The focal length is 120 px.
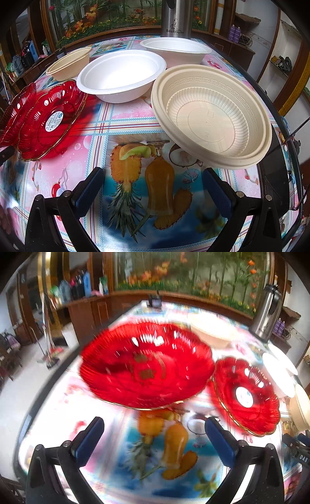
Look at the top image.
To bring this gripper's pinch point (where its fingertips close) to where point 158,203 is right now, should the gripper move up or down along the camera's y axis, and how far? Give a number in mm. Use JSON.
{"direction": "down", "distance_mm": 29}

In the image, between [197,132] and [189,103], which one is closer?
[197,132]

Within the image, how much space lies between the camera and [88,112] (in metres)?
0.158

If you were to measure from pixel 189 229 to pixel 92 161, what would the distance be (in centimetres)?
12.5

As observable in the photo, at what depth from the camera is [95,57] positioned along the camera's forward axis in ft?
0.947

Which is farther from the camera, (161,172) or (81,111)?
(81,111)

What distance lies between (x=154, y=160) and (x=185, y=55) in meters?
0.171

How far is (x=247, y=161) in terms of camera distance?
0.224 ft

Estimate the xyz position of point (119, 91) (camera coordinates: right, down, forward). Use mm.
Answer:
(-35, -44, 115)

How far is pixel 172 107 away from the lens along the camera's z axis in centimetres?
15.1

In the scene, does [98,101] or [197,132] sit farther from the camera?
[98,101]

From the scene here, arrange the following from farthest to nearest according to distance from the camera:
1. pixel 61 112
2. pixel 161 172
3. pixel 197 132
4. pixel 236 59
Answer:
pixel 236 59 > pixel 61 112 > pixel 197 132 > pixel 161 172

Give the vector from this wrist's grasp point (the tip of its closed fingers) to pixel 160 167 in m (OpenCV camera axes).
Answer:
(0.007, -0.003, -0.012)

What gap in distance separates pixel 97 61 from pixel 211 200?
25.6 cm

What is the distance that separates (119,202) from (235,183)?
4.97 inches

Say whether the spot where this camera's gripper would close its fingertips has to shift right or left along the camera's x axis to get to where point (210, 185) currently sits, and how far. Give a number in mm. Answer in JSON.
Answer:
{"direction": "right", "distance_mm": 50}

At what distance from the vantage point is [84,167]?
11.4 cm

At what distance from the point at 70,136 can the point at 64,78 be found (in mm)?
195

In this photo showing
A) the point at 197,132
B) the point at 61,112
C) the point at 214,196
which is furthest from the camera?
the point at 61,112

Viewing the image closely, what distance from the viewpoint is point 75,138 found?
13.5cm

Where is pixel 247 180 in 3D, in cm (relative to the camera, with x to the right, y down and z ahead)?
(11.4, 5.6, 10.2)

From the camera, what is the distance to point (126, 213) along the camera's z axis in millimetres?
91

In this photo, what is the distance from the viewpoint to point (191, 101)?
167mm

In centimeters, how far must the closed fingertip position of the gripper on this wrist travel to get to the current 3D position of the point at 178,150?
3.3

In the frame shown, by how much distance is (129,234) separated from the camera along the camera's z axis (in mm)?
79

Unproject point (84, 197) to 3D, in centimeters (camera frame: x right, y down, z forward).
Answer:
(-5.0, 4.7, 6.7)

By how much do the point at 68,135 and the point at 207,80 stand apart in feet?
0.709
